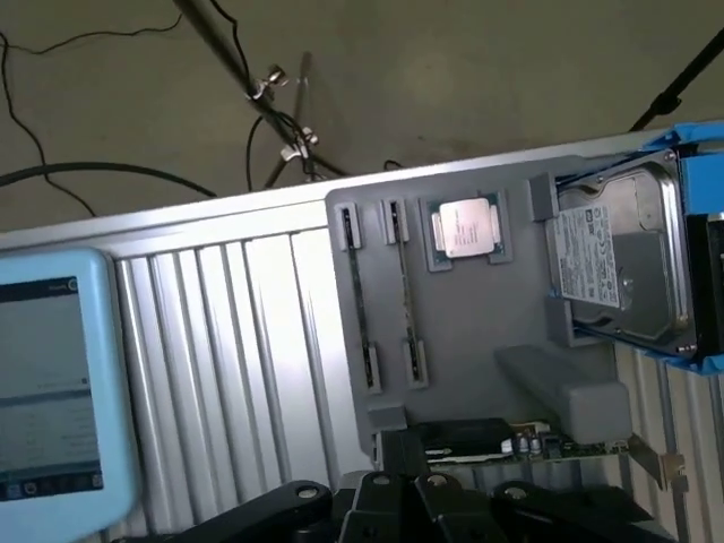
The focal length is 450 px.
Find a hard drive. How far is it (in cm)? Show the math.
Location: (617, 236)
Opposite edges: (609, 170), (627, 341)
Size in the image = √((627 - 609)² + (341 - 170)²) = 172 px
Actual size ≈ 10.0 cm
Distance = focal length × actual size / size in the image = 450 × 10.0 / 172 = 26.2 cm
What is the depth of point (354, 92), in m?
1.198
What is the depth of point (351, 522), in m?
0.087
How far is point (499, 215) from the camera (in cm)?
34.0
